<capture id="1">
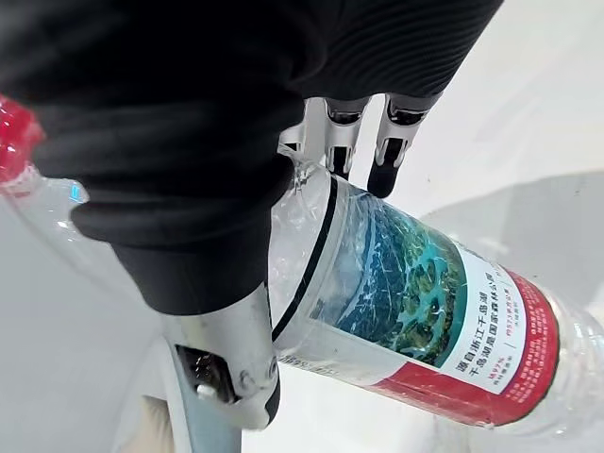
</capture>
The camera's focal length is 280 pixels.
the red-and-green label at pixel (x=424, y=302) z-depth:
89 millimetres.
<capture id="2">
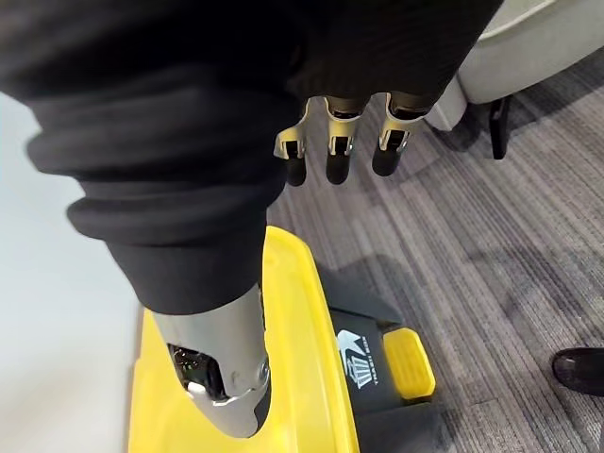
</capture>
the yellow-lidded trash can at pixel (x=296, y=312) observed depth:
278 millimetres.
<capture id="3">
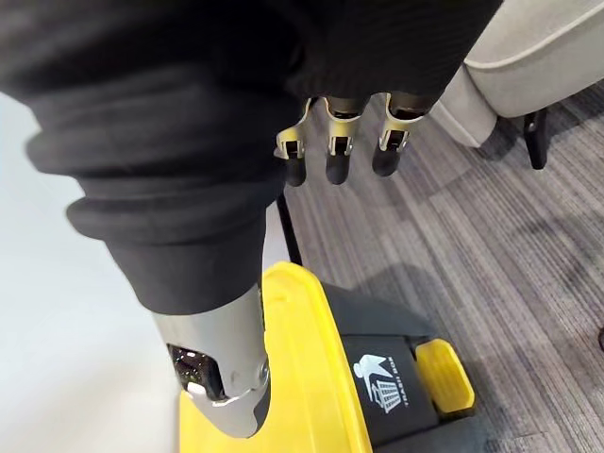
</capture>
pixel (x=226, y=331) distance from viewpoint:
61 millimetres.
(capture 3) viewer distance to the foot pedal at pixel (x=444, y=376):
526 millimetres.
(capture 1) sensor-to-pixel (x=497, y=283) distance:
102 millimetres.
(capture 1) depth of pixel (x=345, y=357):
90 millimetres.
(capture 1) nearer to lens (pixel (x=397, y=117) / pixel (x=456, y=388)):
Pixel (x=456, y=388).
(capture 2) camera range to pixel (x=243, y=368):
68 millimetres.
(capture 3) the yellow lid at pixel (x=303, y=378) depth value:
289 millimetres.
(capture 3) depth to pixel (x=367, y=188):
830 millimetres.
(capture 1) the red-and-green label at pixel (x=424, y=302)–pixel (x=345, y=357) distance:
30 millimetres.
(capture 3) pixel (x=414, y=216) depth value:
705 millimetres.
